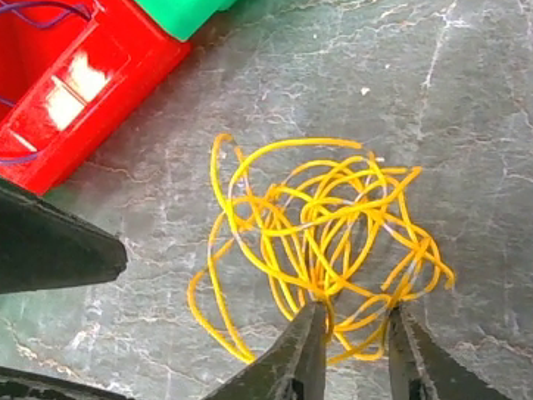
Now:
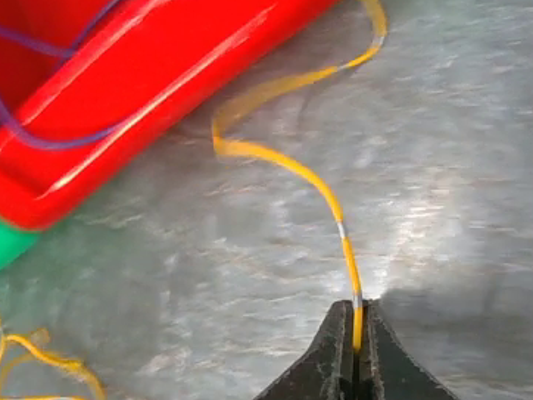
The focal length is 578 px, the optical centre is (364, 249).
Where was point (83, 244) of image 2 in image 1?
hidden
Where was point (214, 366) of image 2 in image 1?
[112, 336]
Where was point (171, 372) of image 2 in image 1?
[86, 344]
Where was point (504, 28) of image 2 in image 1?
[297, 68]
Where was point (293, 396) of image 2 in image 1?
on the gripper
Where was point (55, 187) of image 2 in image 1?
hidden
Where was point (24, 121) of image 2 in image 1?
out of view
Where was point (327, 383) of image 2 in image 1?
on the gripper
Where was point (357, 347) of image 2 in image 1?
on the gripper
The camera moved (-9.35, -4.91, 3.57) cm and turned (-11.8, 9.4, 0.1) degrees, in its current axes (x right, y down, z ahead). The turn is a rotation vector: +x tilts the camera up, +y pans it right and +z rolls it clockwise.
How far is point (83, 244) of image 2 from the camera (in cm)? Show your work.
Same point in image 1: hidden, so can't triangulate
Estimated depth ≈ 20.3 cm
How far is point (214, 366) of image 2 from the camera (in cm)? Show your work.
Same point in image 1: (112, 336)
Lens distortion: small
Corrected for the turn = (112, 336) rotated by (11.8, -9.4, -0.1) degrees = (-7, 219)
Shift in x = -7 − 214 = -221 px
Pixels from centre = -7 − 364 = -371 px
Depth = (focal length × move right − pixels from centre × move ahead) ÷ shift = (578 × (-9.35) − (-371) × 3.57) ÷ (-221) = (-5404.3 − (-1324.47)) ÷ (-221) = -4079.83 ÷ (-221) = 18.5 cm
